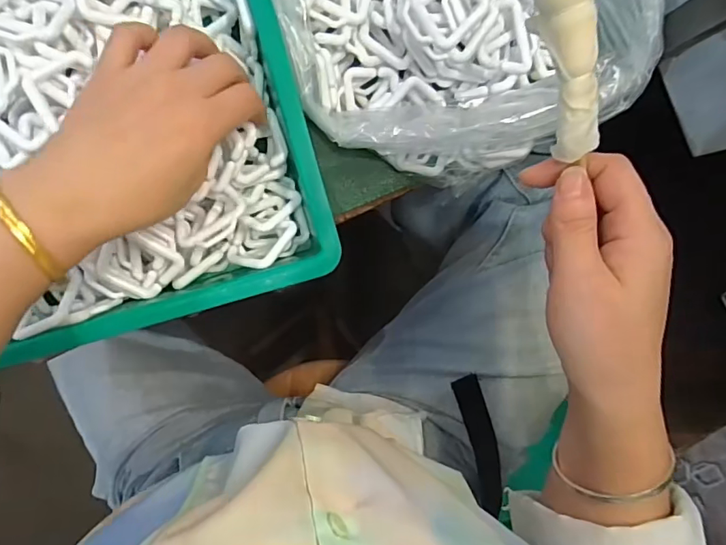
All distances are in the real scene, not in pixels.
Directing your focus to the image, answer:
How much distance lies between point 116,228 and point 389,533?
0.204 meters

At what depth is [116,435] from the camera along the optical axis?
512mm

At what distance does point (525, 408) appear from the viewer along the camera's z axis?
0.484 metres

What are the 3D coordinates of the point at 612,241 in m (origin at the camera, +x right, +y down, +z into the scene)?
(0.121, -0.015, 0.256)

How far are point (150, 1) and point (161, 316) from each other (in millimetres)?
215

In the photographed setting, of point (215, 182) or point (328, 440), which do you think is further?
point (215, 182)

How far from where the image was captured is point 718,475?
108.9cm

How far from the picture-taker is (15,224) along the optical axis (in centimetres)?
22.2

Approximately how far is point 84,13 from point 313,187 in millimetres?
183

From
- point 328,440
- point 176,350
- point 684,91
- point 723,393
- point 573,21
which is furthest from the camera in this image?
point 723,393

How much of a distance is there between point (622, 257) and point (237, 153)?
24.1 cm

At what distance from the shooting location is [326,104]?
0.377m

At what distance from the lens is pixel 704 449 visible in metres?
1.094

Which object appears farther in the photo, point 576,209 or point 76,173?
point 576,209

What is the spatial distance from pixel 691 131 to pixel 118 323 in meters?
0.511

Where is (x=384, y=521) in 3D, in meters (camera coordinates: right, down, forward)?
(0.010, 0.119, 0.237)

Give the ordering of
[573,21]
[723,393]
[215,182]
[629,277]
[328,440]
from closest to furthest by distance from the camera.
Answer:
[573,21] < [629,277] < [328,440] < [215,182] < [723,393]

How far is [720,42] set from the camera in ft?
1.381

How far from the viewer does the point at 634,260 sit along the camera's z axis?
248 millimetres

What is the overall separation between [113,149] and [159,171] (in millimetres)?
25

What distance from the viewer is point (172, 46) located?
0.937ft

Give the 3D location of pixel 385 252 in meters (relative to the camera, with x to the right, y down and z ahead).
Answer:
(0.043, -0.040, 1.059)

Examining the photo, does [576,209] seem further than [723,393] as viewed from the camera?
No
